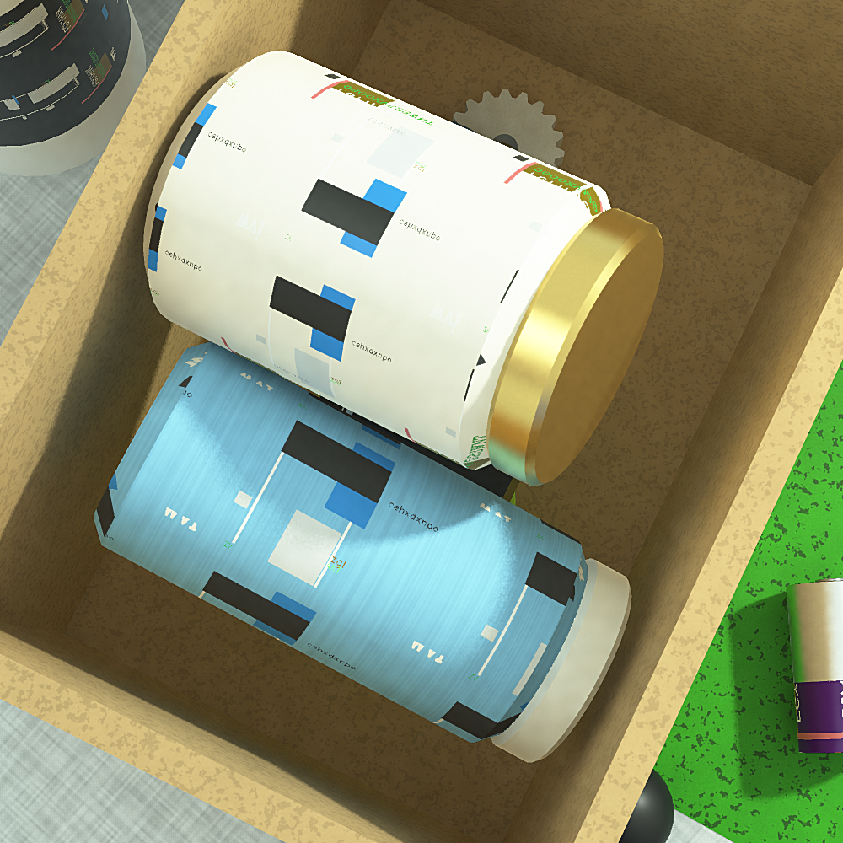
Estimate depth: the jar at <364, 555>. Use inches. Round it. Digits only.
20
Kindly provide the distance between the spot at <228, 692> and the jar at <364, 555>. Use inches. Round it. Digits only.
8
From the camera's point of view, which is nearer: the spot at <561, 123> or the spot at <271, 538>?
spot at <271, 538>
What's the depth to the spot at <132, 236>? Use inches. Round it. Digits only.
20
Please tell me the depth of the spot at <549, 174> as seen from the camera. Use inches. Round it. Digits only.
19
i need the depth for the spot at <174, 535>
Use inches. Round it. Digits only.
20
As seen in the photo, which lies farther from the camera: the spot at <314, 89> or the spot at <228, 692>?
spot at <228, 692>
